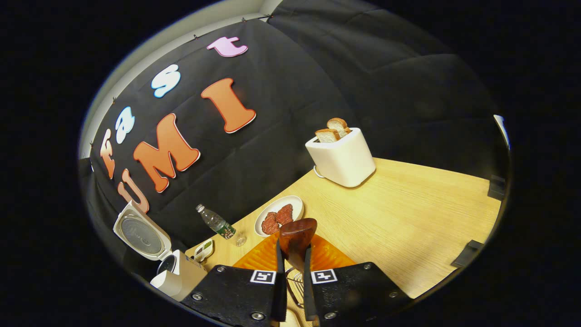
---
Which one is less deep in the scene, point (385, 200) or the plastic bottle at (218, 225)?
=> point (385, 200)
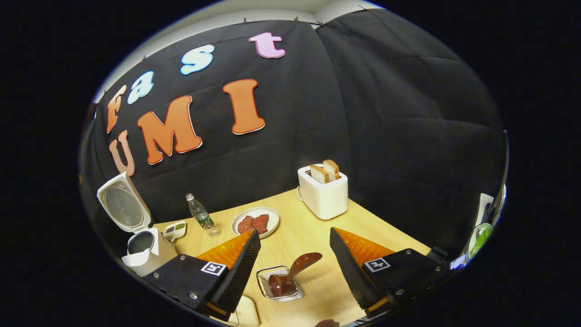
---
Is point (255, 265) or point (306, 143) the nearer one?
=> point (255, 265)
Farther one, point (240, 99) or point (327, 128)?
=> point (327, 128)
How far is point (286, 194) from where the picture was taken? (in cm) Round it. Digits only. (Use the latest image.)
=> 67
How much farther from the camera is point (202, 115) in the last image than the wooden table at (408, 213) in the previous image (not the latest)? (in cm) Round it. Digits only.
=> 34
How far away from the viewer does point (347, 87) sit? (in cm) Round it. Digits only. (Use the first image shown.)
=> 58
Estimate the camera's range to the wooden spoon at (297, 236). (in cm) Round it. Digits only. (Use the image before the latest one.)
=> 9
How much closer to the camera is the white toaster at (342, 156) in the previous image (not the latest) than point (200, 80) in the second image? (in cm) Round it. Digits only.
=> 15
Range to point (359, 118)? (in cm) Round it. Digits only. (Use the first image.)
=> 64
